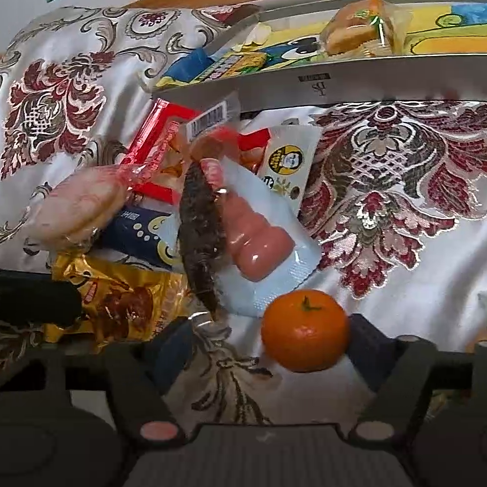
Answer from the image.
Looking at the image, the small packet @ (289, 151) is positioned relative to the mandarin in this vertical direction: up.
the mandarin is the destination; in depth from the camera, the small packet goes closer
